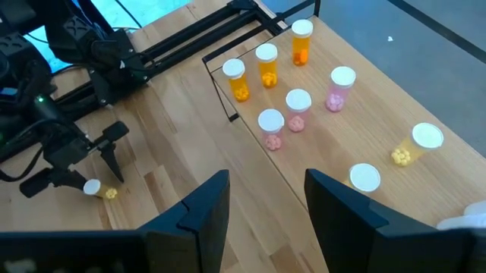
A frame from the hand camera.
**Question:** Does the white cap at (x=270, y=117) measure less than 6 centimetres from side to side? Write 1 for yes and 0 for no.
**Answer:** 1

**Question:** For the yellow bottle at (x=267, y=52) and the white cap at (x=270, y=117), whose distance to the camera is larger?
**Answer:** The yellow bottle

